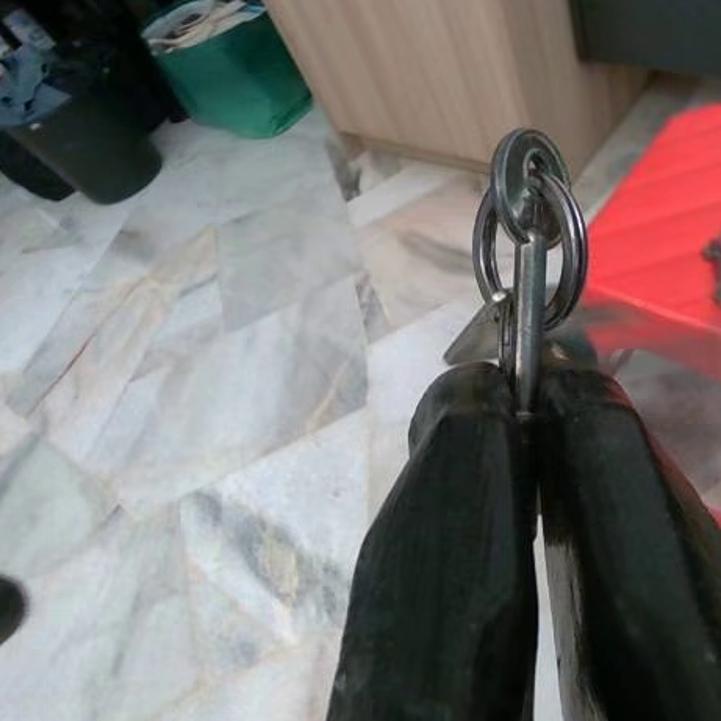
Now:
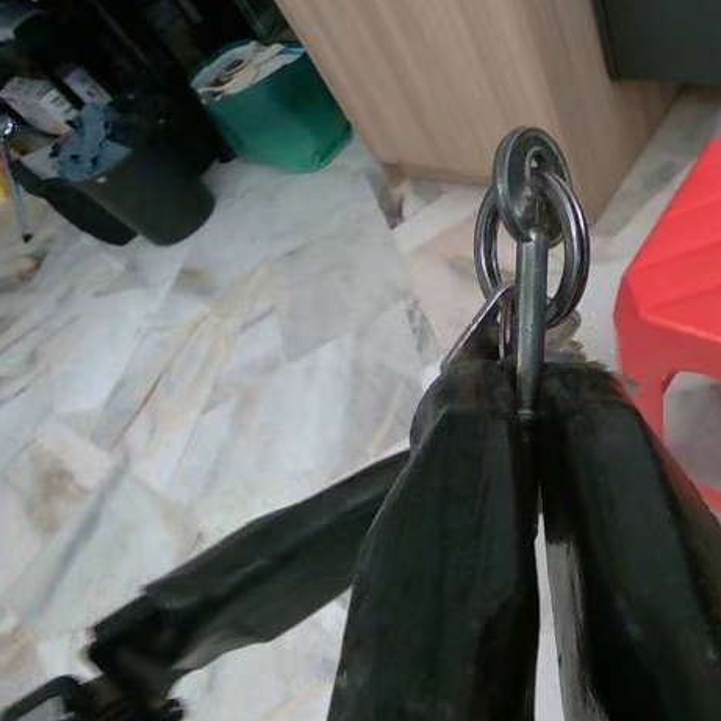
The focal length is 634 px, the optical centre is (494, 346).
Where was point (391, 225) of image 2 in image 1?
[346, 198]
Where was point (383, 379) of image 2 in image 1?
[327, 354]
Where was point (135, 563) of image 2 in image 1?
[44, 536]
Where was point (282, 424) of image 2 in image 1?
[215, 396]
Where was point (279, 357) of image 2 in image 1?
[217, 326]
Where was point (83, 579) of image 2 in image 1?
out of view
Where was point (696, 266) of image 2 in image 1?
[650, 239]
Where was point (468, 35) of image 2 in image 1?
out of view
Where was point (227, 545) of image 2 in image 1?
moved
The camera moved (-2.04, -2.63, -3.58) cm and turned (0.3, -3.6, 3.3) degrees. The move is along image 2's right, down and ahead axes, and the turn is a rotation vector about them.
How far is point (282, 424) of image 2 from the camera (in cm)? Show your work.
Match in image 1: (215, 396)
Lens distortion: small
With the camera's turn undone = (215, 396) rotated by (-0.3, 3.6, -3.3) degrees = (265, 413)
Shift in x = 265 - 282 = -17 px
Pixels from centre = 265 - 494 = -229 px
Depth = (focal length · move right - pixels from centre · move ahead) / shift = (634 · (-2.04) - (-229) · (-3.58)) / (-17) = (-1293.36 - 819.82) / (-17) = -2113.18 / (-17) = 124.3 cm
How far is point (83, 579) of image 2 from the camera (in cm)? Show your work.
Match in image 1: out of view, so can't triangulate
Depth ≈ 120.4 cm
